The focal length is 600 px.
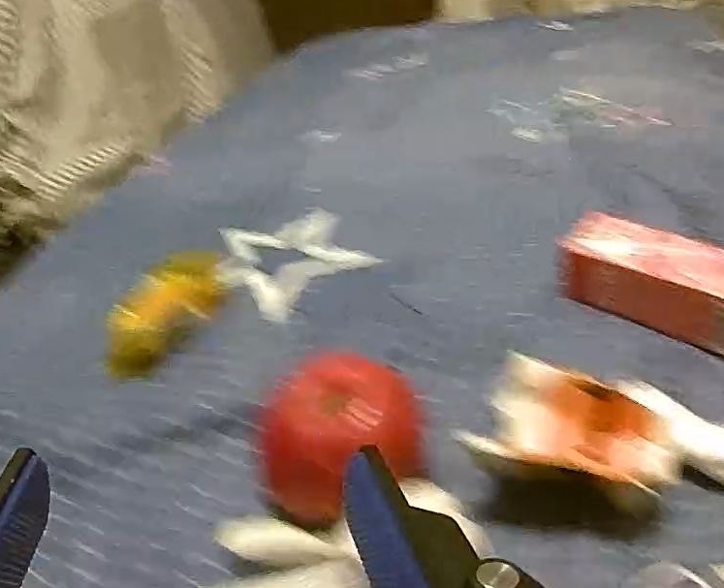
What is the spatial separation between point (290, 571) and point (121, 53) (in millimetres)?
1482

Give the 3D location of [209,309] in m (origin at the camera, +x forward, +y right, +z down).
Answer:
(0.430, -0.112, 0.011)

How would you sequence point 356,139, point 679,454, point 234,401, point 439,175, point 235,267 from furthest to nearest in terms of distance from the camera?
point 356,139
point 439,175
point 235,267
point 234,401
point 679,454

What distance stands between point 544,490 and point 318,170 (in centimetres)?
44.9

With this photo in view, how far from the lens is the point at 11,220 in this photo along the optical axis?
1.090 m

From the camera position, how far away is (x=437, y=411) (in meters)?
0.317

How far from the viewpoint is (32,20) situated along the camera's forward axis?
1192 mm

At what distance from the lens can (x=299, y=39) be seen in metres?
2.528

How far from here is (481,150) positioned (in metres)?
0.599

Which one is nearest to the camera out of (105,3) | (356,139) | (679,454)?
(679,454)

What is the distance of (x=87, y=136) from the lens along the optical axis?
1280mm

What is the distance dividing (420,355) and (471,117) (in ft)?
1.352

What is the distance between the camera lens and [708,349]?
0.316 meters

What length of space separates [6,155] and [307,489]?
1.283 m

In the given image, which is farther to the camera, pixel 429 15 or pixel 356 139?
pixel 429 15

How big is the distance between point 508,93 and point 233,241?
424mm

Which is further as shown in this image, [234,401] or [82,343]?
[82,343]

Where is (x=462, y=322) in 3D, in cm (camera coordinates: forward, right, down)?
(38.0, 6.5, 1.7)

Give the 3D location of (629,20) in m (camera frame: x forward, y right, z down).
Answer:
(0.966, 0.537, -0.497)

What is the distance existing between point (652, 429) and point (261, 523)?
0.613 ft

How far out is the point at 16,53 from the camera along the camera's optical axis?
1184mm

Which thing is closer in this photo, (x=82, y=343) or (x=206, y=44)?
(x=82, y=343)

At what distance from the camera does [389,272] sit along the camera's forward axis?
445mm
